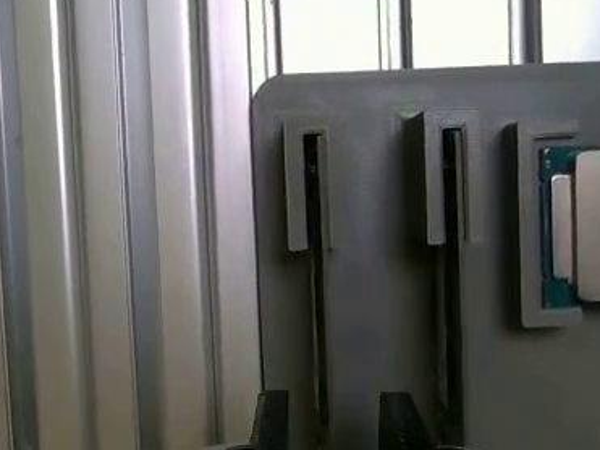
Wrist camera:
The 3D distance between the spot at 539,143 and the spot at 411,117 comes to 3.6 centimetres.
In camera coordinates, the spot at 584,112 has a depth of 18.9 centimetres.
In this image, the depth of the spot at 539,143 is roughly 17.9 centimetres.
The camera sees the spot at 411,117 at a depth of 18.8 centimetres.
In camera coordinates, the spot at 54,190 has a depth of 19.5 centimetres.
The camera's distance to the spot at 291,80 comes out to 18.8 centimetres.
The depth of the spot at 34,2 is 19.3 centimetres.
The spot at 291,80 and the spot at 34,2 sit about 8.3 centimetres from each other.
